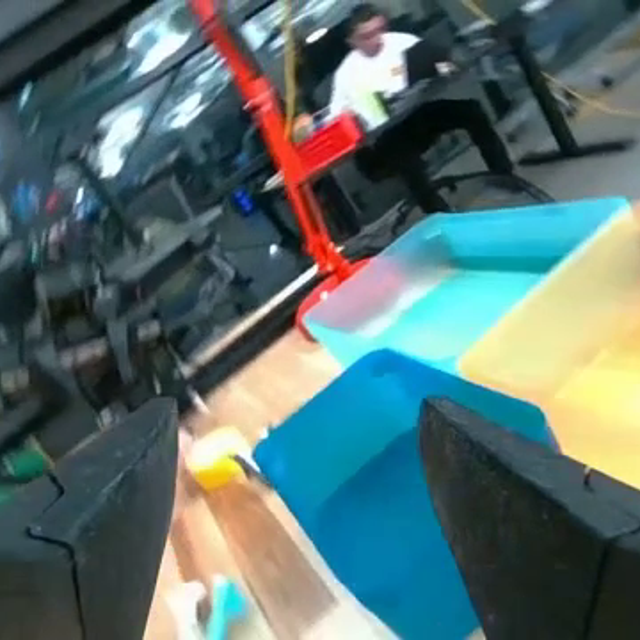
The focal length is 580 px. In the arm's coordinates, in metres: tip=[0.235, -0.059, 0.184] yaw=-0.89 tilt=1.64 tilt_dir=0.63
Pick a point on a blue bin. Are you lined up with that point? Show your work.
Blue bin: pixel (338, 456)
Going straight down, the gripper lands: below the picture
Offset right in the picture ≈ -0.057 m
Offset up in the picture ≈ 0.289 m
Picture right, in the arm's axes = (cos(yaw), sin(yaw)) = (cos(-0.89), sin(-0.89)) = (0.629, -0.777)
Picture up, in the arm's axes = (-sin(yaw), cos(yaw)) = (0.777, 0.629)
Move = offset right × picture right + offset up × picture up = -0.057 × (0.629, -0.777) + 0.289 × (0.777, 0.629) = (0.189, 0.226) m
Goal = tip + move = (0.235, -0.059) + (0.189, 0.226) = (0.424, 0.167) m
Length of the move = √(0.189² + 0.226²) = 0.295 m
Lined up (within 0.02 m)? 0.295 ≥ 0.02, so no
